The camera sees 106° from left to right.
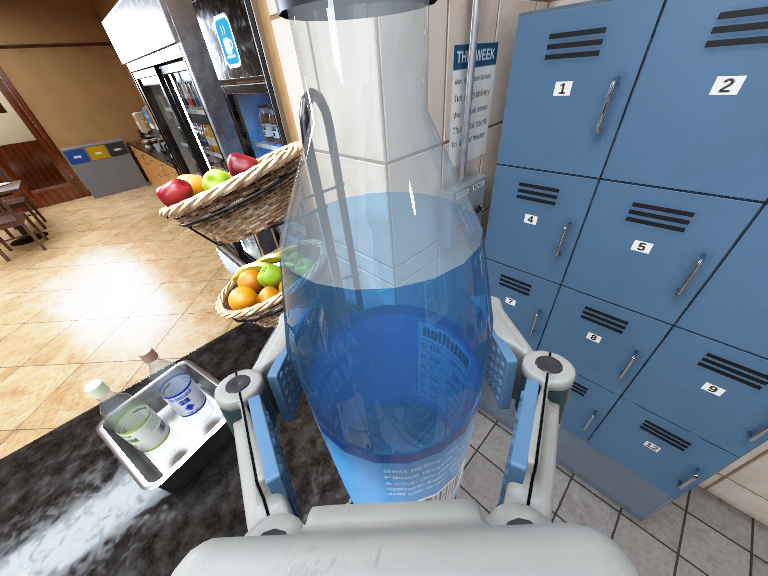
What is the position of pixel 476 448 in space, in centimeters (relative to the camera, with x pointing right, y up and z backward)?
(49.9, -86.6, -156.4)

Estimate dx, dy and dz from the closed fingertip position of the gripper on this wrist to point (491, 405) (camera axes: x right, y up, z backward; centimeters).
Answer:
(60.8, -64.7, -151.2)

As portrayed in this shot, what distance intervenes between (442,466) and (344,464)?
0.131 ft

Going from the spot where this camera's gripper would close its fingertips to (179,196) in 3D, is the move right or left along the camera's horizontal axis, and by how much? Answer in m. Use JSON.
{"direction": "left", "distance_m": 0.498}

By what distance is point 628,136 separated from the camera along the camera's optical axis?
70.0cm

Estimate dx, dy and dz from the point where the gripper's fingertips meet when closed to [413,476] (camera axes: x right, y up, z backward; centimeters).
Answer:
(0.8, -5.1, 2.4)

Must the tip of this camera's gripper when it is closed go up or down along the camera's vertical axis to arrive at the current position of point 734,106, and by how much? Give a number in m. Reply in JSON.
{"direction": "up", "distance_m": 0.379}

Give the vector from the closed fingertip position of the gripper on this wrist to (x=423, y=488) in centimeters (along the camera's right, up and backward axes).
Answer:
(1.4, -6.3, 1.3)

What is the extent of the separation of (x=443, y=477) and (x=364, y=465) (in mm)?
39

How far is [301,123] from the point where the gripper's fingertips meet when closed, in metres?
0.579

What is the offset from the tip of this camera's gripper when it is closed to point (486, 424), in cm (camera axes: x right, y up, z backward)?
(58.5, -76.2, -152.6)

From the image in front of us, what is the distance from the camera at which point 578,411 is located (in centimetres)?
120.7

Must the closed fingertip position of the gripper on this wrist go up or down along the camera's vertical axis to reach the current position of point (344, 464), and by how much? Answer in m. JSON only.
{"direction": "down", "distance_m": 0.052}

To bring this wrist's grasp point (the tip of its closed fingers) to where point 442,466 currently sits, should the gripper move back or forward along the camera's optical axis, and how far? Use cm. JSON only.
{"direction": "back", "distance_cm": 2.0}

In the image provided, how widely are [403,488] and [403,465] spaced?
2.3 centimetres

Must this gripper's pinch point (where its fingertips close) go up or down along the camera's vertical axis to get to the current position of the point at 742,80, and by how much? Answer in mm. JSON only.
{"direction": "up", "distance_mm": 415}

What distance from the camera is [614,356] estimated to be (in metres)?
0.985

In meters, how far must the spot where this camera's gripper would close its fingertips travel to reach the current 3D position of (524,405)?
0.066

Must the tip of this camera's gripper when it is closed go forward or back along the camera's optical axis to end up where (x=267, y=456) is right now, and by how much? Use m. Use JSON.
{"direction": "back", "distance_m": 0.061}

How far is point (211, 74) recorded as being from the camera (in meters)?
1.388
